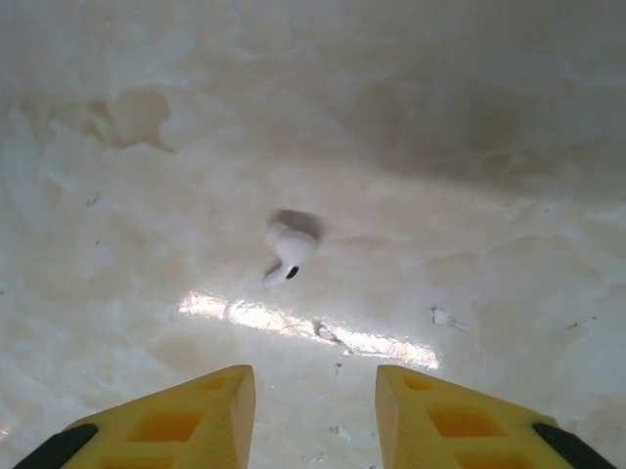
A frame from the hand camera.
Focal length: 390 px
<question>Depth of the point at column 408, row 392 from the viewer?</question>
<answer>75 mm</answer>
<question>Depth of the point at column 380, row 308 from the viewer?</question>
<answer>169 mm</answer>
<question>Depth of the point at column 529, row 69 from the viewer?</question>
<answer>136 mm</answer>
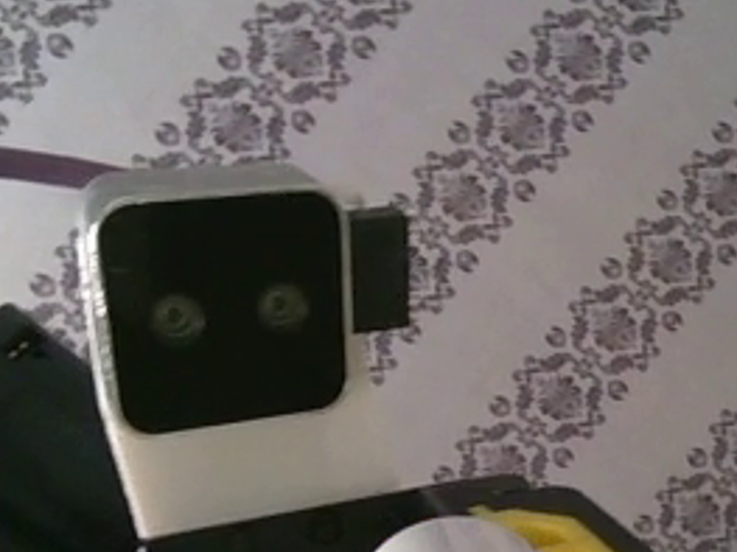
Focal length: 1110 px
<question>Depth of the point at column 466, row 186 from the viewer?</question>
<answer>733 mm</answer>
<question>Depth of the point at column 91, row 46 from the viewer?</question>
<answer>717 mm</answer>
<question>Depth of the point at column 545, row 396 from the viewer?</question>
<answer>736 mm</answer>
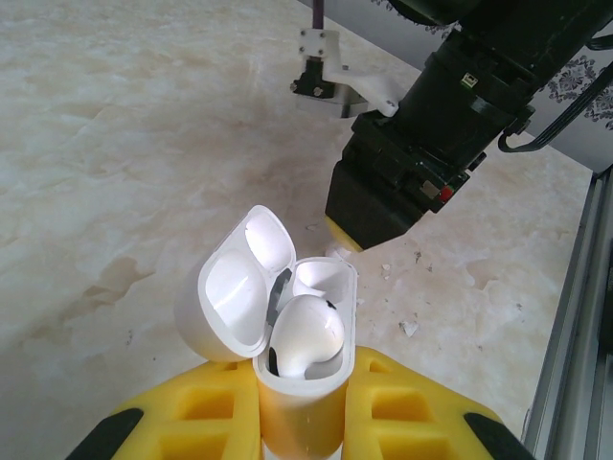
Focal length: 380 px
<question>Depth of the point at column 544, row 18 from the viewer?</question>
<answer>165 mm</answer>
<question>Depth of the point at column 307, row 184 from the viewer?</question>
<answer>370 mm</answer>
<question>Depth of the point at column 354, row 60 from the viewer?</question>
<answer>592 mm</answer>
